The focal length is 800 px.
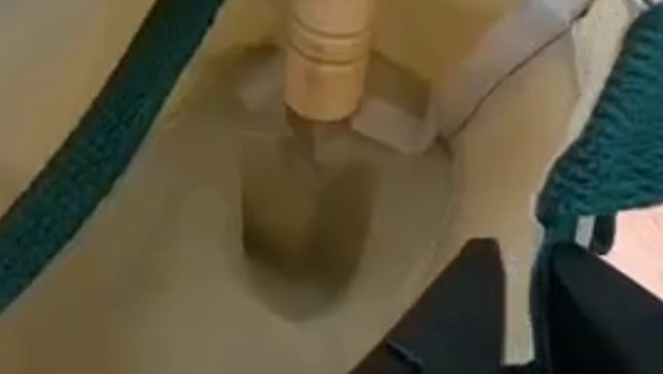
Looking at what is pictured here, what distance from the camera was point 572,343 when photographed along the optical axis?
0.087 meters

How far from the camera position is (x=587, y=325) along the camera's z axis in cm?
8.2

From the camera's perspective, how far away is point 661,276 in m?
0.252

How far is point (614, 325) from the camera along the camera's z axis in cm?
7.7
